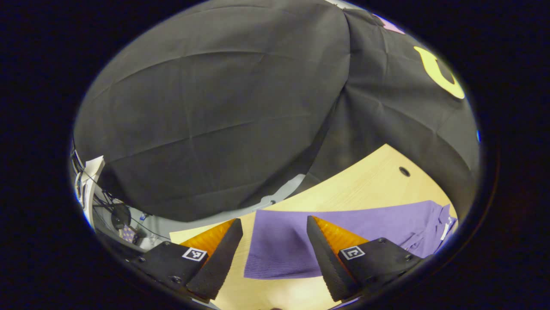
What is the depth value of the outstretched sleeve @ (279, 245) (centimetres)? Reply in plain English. From the viewpoint of this photo, the outstretched sleeve @ (279, 245) is 15.3 cm away.
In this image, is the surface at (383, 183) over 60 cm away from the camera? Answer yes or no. No.
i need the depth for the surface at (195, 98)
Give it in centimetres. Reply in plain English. The z-distance from the camera to the surface at (195, 98) is 43.7 cm.
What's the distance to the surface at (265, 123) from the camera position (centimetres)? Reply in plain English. The z-distance from the camera to the surface at (265, 123) is 66.0 cm.
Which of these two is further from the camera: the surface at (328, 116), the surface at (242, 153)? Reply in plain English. Out of the surface at (328, 116) and the surface at (242, 153), the one further from the camera is the surface at (328, 116).
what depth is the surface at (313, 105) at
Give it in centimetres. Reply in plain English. From the viewpoint of this photo, the surface at (313, 105) is 71.4 cm away.
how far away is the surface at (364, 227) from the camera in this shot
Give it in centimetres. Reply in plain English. Measured from the camera, the surface at (364, 227) is 17.2 cm away.
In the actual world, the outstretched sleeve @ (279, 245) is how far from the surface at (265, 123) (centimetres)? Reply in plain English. Straight-line distance, the outstretched sleeve @ (279, 245) to the surface at (265, 123): 60.6 cm.
